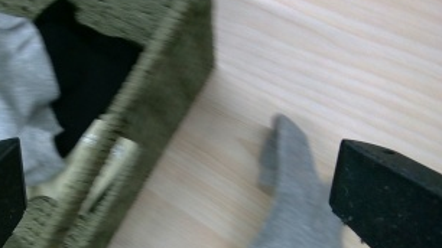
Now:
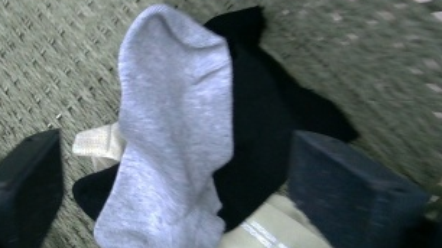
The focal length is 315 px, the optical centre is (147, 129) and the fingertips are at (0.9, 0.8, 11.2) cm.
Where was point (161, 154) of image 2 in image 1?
out of view
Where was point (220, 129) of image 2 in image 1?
[43, 76]
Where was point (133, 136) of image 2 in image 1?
out of view
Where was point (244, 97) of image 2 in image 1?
[60, 52]
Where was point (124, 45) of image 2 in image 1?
out of view
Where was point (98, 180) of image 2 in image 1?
out of view
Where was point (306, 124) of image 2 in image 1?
[116, 61]
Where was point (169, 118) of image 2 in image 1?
out of view
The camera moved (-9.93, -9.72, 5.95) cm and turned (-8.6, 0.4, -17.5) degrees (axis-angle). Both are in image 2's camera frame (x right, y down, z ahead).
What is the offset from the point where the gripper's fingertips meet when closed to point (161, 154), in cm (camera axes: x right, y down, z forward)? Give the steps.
Same point in image 1: out of view, so can't triangulate
Depth ≈ 14.1 cm
Right of the camera = (x - centre x) * depth / focal length = (161 - 147) * 14.1 / 315 = 0.6 cm
Down from the camera = (y - centre y) * depth / focal length = (154 - 129) * 14.1 / 315 = 1.1 cm
From the fingertips = (right, down, depth) - fingertips = (0.6, 1.1, 14.1) - (0.9, 0.8, 11.2) = (-0.3, 0.3, 2.9) cm
Would the fingertips close on that exact spot? no
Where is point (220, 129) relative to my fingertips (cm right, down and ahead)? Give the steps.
Same point in image 1: (43, 76)
Lens distortion: small
Without the rotation = (43, 76) rotated by (8.6, -0.4, 17.5) degrees = (65, -5)
Parallax in x = 65 - 220 = -155 px
Pixels from centre = 65 - 147 = -82 px
Depth = (focal length * move right - pixels from centre * move ahead) / parallax = (315 * (-9.93) - (-82) * 5.95) / (-155) = (-3127.95 - (-487.9)) / (-155) = -2640.05 / (-155) = 17.0 cm
Right of the camera = (x - centre x) * depth / focal length = (220 - 147) * 17.0 / 315 = 3.9 cm
Down from the camera = (y - centre y) * depth / focal length = (129 - 129) * 17.0 / 315 = 0.0 cm
From the fingertips = (right, down, depth) - fingertips = (3.9, 0.0, 17.0) - (0.9, 0.8, 11.2) = (3.0, -0.8, 5.8) cm
Would the fingertips close on that exact spot? no
